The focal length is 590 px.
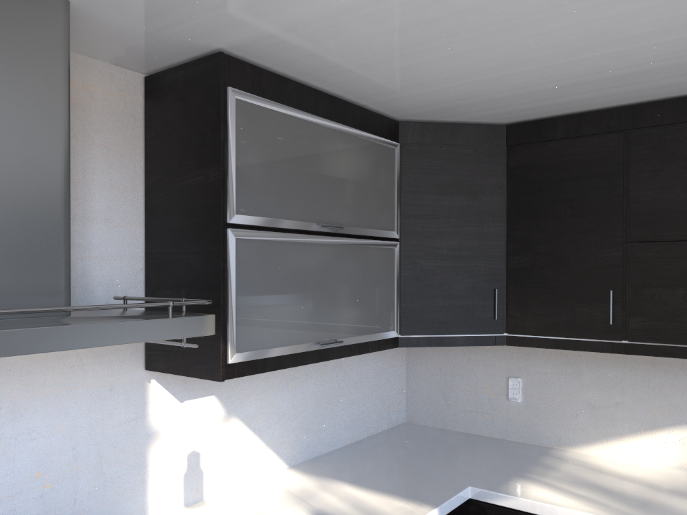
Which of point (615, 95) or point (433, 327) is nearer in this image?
point (615, 95)

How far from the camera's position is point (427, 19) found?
1.46 meters

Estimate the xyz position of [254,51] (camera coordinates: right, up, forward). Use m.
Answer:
(-0.25, 0.60, 1.66)

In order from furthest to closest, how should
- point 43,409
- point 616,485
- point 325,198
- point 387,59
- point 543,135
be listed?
point 543,135, point 616,485, point 325,198, point 387,59, point 43,409

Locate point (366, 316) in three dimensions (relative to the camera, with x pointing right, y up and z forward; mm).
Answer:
(85, -182, 2188)

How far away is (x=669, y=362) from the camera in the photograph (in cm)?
237

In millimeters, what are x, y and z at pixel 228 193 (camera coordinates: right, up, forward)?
(-319, 203, 1650)

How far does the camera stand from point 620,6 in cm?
139

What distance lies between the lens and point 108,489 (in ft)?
5.72

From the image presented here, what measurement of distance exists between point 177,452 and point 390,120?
1438 mm

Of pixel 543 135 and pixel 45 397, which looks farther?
pixel 543 135

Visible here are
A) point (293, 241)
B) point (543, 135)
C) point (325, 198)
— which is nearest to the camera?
point (293, 241)

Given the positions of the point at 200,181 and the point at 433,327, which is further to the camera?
the point at 433,327

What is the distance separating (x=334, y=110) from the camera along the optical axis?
205cm

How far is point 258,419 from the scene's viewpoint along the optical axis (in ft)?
7.35

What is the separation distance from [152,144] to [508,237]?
143 centimetres

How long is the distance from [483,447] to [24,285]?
2.04 metres

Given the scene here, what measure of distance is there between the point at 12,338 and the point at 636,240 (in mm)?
1987

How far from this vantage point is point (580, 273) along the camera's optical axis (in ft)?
7.42

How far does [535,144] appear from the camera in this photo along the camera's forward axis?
237cm

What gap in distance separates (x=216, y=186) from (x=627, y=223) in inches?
58.4

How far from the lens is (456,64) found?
1.77 meters

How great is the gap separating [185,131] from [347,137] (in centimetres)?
60
